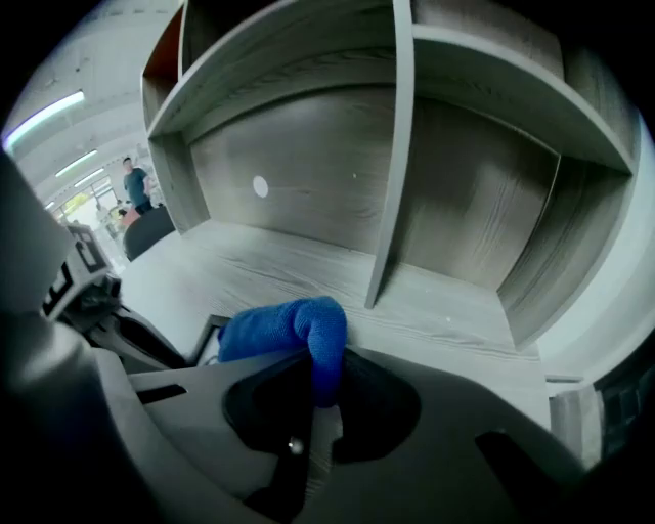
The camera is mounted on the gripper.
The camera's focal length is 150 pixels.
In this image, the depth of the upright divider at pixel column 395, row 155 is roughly 9 cm.
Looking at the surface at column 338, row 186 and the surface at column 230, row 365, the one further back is the surface at column 338, row 186.
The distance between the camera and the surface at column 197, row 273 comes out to 26 cm.
